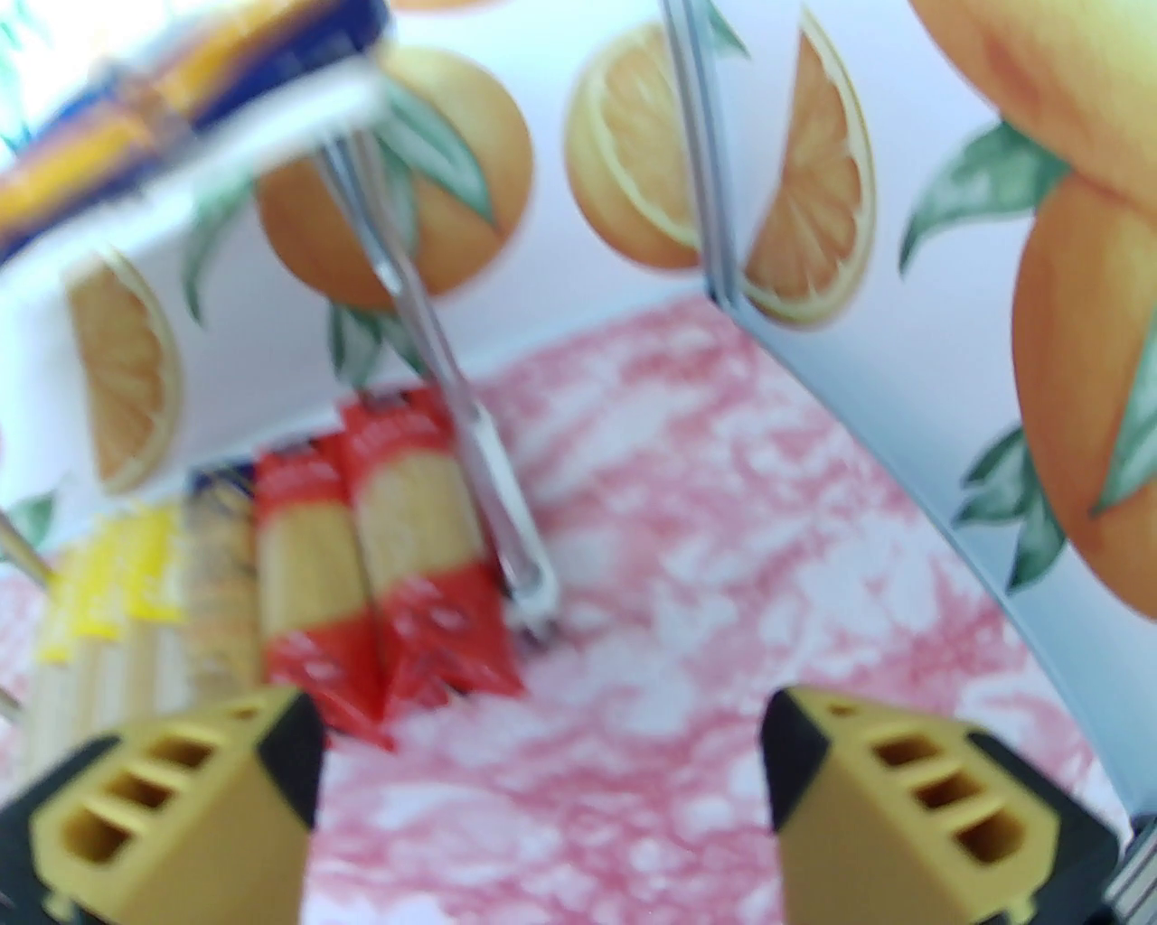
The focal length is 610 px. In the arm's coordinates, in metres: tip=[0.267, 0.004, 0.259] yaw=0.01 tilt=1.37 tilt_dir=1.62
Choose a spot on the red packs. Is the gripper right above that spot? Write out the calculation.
Red packs: pixel (380, 541)
Spot straight below the gripper: (655, 889)
Gap right in the image ≈ -0.135 m
Gap up in the image ≈ 0.194 m
Image right, in the arm's axes = (cos(yaw), sin(yaw)) = (cos(0.01), sin(0.01)) = (1.000, 0.010)
Image up, in the arm's axes = (-sin(yaw), cos(yaw)) = (-0.010, 1.000)
Move = gap right · image right + gap up · image up = -0.135 · (1.000, 0.010) + 0.194 · (-0.010, 1.000) = (-0.137, 0.193) m
Goal = tip + move = (0.267, 0.004) + (-0.137, 0.193) = (0.130, 0.197) m
Distance to move = √((-0.137)² + 0.193²) = 0.237 m
Lined up (within 0.02 m)? 0.237 ≥ 0.02, so no
